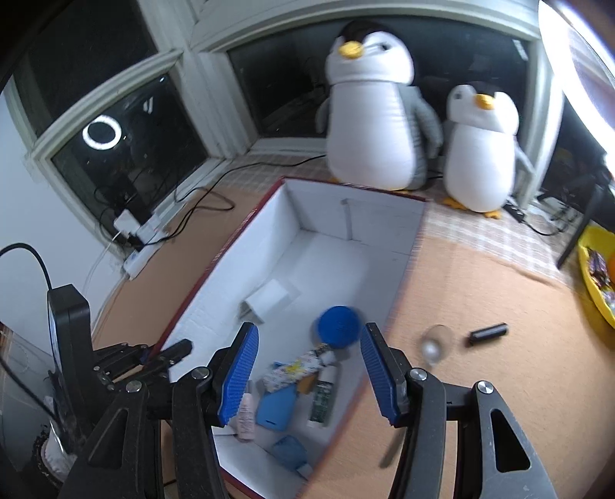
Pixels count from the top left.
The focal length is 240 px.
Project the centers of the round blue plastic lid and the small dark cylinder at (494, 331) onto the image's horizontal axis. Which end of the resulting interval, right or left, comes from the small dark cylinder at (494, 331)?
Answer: right
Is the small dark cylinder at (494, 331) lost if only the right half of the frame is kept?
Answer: no
